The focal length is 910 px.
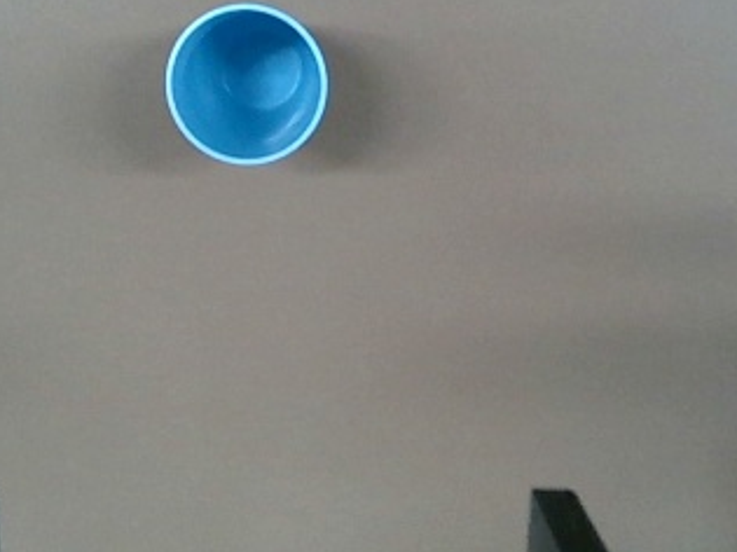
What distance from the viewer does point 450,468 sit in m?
0.615

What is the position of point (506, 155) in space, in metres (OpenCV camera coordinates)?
(0.084, -0.074, 0.554)

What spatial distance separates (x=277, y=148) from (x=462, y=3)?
0.493 feet

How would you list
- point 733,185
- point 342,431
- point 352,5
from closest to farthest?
point 352,5 → point 733,185 → point 342,431

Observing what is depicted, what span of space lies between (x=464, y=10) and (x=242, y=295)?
0.223 meters

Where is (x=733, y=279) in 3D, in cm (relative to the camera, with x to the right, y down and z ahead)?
(23.0, 0.1, 58.3)

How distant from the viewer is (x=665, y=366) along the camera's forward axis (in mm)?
599

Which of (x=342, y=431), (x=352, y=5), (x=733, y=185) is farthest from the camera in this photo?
(x=342, y=431)

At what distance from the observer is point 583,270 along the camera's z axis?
57.7 centimetres

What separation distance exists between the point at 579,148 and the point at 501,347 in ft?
0.444

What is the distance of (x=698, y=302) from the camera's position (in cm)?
58.6

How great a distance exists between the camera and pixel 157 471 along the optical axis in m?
0.607

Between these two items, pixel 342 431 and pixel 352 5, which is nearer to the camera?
pixel 352 5

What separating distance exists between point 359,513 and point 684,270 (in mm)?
264

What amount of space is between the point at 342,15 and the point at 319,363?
0.722 ft

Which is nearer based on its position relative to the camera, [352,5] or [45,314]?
[352,5]

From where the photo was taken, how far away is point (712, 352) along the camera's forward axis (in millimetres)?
597

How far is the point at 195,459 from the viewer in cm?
60.6

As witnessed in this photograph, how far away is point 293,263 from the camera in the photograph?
56.9cm

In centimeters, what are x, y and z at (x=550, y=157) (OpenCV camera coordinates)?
(11.1, -7.3, 55.5)

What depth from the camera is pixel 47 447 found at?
1.967ft

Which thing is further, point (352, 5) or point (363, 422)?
point (363, 422)

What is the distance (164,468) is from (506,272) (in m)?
0.258
